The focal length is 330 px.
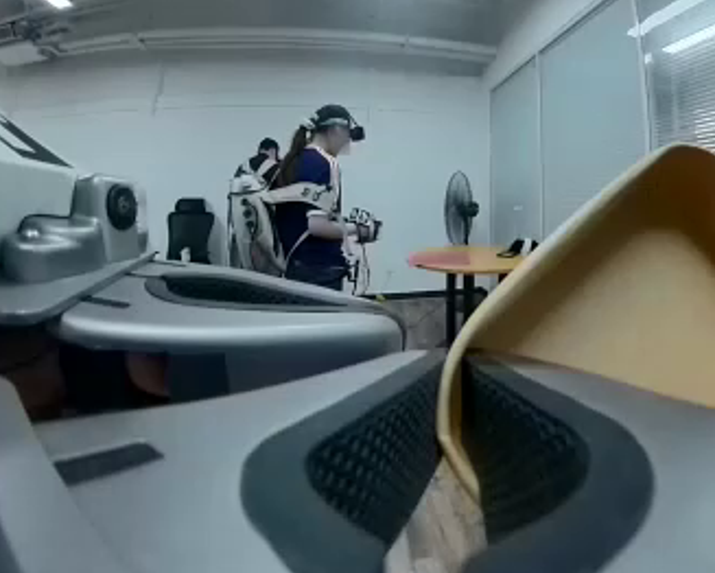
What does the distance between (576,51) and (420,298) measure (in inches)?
104.22

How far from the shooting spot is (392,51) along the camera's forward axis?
2677mm

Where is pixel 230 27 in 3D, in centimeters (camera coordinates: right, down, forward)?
(-146.1, -243.4, 272.9)

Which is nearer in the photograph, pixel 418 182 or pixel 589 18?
pixel 589 18

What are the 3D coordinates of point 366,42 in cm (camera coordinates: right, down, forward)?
(-4.7, -222.9, 258.1)

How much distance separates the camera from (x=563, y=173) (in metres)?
1.83

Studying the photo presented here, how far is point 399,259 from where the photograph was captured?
339.7 centimetres

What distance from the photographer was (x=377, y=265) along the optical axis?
342.8 centimetres

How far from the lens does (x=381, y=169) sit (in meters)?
3.23

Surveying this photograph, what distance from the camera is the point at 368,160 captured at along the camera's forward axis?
3.22 m

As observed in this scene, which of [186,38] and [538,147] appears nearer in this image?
[538,147]

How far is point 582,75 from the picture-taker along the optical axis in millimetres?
1419

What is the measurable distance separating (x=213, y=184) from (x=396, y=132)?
1996mm

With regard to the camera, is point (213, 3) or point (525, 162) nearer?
point (525, 162)

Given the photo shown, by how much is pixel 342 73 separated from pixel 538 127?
216.1 centimetres

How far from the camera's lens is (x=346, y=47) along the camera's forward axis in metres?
2.68

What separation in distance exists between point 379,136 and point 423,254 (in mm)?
1581
